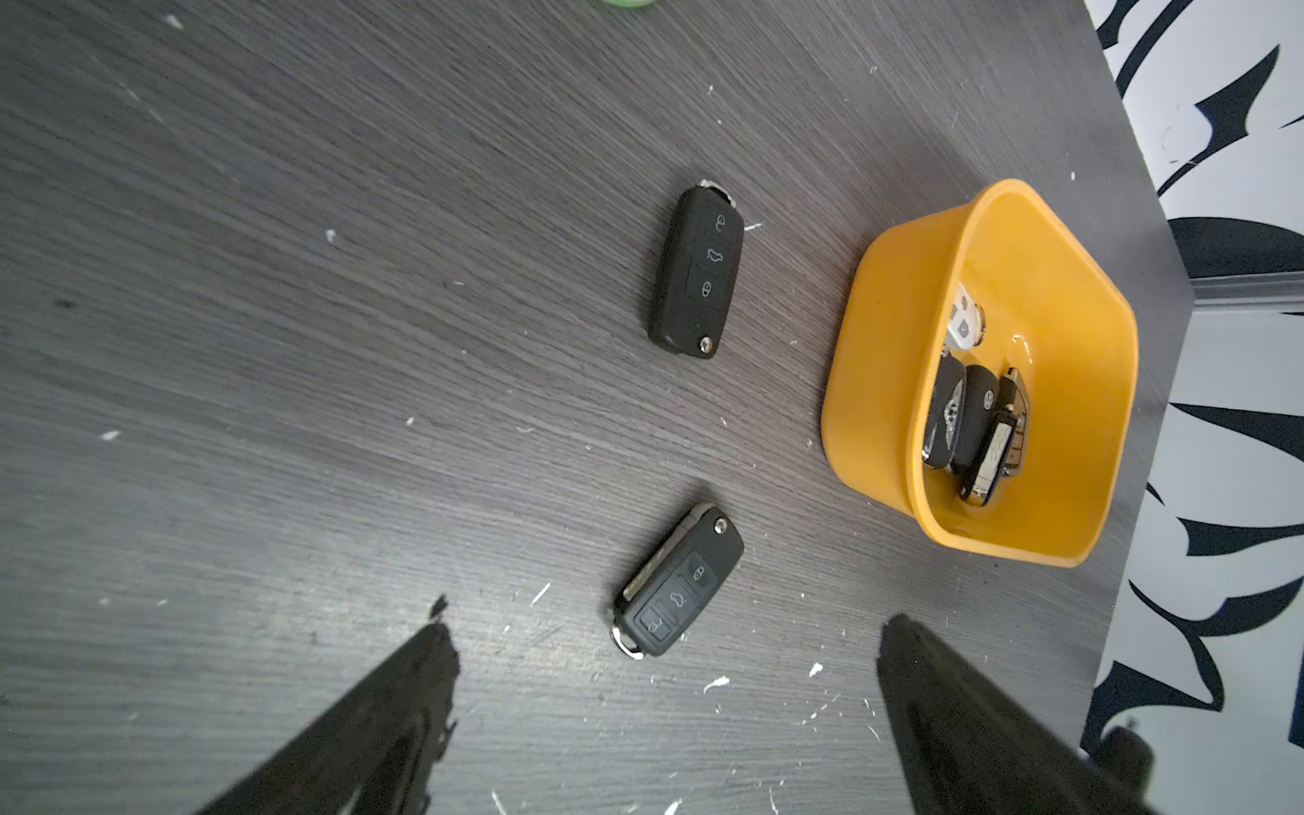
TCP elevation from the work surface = 96 millimetres
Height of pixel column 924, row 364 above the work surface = 63 millimetres
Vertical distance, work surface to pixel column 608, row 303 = 0 millimetres
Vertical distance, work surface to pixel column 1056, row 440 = 35 millimetres
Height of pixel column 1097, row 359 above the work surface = 51 millimetres
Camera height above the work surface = 174 millimetres
